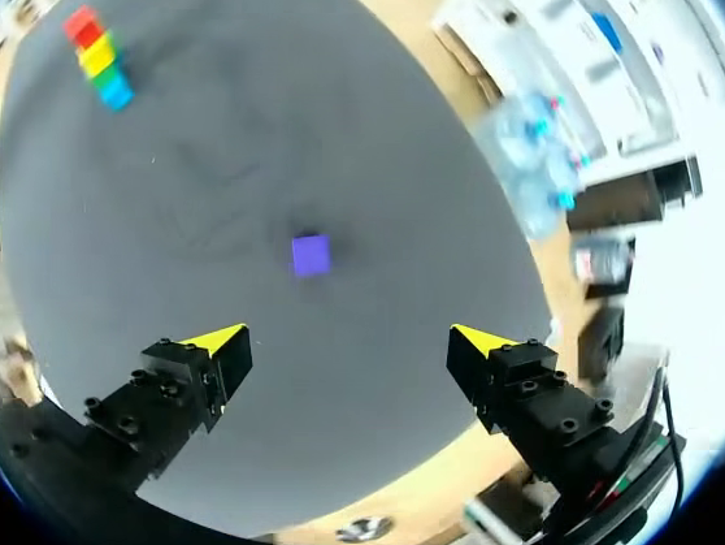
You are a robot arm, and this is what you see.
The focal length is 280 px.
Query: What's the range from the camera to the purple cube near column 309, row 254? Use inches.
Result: Around 8.6 inches
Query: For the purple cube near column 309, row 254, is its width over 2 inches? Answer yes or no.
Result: No
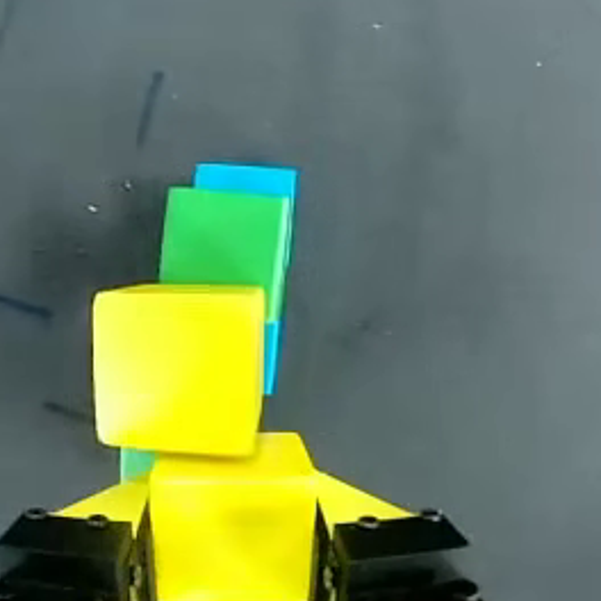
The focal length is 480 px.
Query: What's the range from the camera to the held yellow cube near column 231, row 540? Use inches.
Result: Around 3.3 inches
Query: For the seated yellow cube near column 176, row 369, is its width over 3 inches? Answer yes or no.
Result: No
